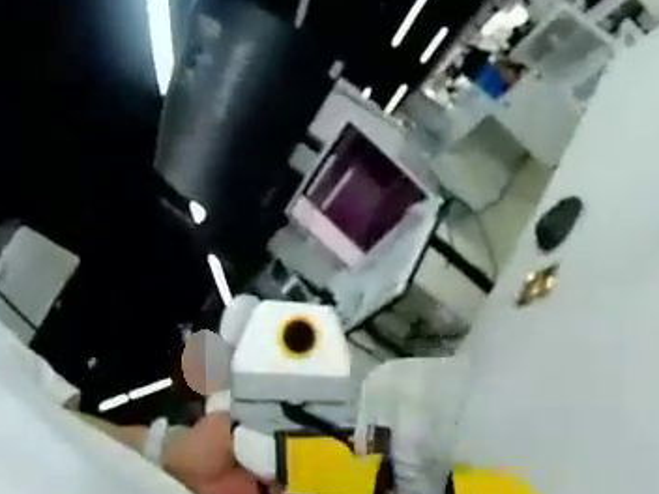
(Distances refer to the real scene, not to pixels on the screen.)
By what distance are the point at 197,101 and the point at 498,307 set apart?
28.47 inches

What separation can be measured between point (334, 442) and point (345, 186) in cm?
71.7

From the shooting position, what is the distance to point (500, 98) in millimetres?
2510

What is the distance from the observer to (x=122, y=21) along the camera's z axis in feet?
6.137

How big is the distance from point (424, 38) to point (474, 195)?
255.5 cm

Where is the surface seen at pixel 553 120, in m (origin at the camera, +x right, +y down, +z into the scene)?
(1.452, -0.888, 2.257)

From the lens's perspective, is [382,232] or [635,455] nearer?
[635,455]

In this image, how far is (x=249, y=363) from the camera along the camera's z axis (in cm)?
22.5

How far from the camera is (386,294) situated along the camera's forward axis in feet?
2.097

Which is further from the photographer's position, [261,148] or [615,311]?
[261,148]

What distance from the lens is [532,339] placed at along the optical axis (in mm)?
392

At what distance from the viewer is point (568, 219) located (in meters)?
0.483

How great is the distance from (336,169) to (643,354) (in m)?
0.679

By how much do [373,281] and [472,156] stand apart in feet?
10.087

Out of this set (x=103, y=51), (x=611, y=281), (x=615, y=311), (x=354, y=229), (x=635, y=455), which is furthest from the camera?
(x=103, y=51)

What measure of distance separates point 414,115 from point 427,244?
457.4 cm

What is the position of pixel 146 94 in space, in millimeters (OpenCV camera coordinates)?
(-1346, -1091, 2487)

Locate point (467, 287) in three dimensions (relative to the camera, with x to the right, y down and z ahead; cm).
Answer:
(74.9, 21.8, 206.4)

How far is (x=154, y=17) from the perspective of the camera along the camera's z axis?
1.627m

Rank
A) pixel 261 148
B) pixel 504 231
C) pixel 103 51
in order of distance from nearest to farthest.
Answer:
pixel 261 148 → pixel 103 51 → pixel 504 231

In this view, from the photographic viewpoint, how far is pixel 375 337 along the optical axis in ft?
5.637

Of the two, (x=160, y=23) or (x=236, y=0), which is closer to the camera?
(x=236, y=0)

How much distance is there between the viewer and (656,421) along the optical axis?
17.6 centimetres
